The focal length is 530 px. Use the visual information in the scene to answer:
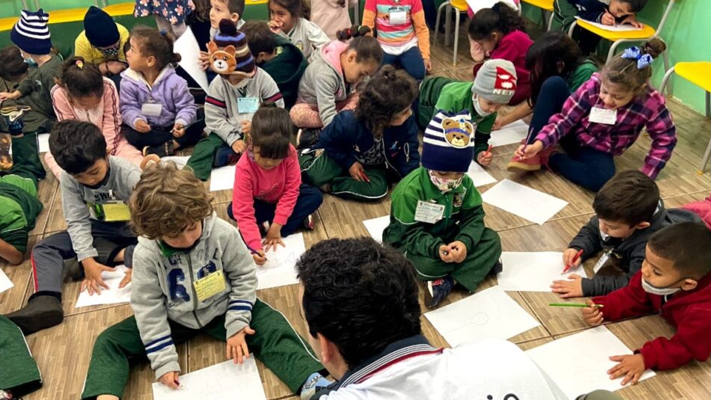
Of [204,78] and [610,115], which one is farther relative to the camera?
[204,78]

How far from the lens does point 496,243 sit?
2.11m

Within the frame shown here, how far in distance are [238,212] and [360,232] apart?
0.57m

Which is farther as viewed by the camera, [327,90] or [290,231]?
[327,90]

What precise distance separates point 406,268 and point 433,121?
100cm

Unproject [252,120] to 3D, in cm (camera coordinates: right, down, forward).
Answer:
(-41, -32, 209)

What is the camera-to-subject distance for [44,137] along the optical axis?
318 centimetres

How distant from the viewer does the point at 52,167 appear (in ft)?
9.08

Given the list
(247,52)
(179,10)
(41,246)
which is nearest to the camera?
(41,246)

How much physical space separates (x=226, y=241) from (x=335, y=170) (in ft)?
3.44

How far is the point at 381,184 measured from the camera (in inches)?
105

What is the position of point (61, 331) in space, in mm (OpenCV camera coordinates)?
(-1094, 489, 1944)

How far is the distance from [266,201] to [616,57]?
1.70m

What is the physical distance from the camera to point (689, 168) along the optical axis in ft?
9.31

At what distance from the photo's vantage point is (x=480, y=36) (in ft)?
10.7

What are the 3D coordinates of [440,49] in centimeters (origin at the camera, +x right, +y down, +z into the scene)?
(72, -128, 450)

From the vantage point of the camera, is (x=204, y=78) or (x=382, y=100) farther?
(x=204, y=78)

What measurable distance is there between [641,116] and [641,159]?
49cm

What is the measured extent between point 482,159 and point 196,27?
7.79ft

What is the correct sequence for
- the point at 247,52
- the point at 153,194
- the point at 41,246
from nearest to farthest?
1. the point at 153,194
2. the point at 41,246
3. the point at 247,52

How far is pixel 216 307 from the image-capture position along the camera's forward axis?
5.96 ft

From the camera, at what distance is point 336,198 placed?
2.71 metres

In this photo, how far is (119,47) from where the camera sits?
133 inches
